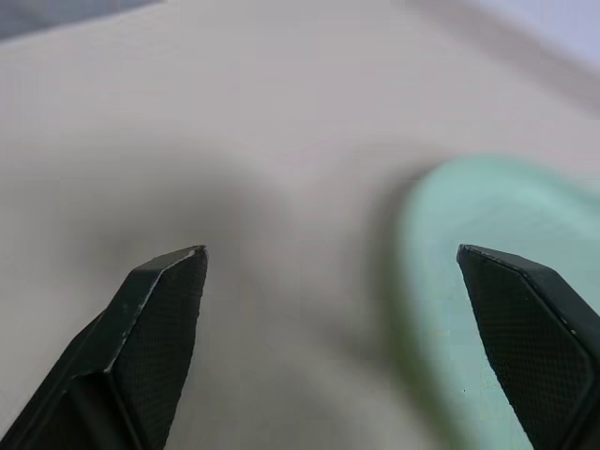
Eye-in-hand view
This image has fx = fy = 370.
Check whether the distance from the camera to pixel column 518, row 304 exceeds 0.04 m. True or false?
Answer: true
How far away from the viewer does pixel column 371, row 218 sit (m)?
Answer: 0.163
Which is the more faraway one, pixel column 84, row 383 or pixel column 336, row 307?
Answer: pixel column 336, row 307
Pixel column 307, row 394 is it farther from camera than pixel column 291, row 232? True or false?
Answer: false
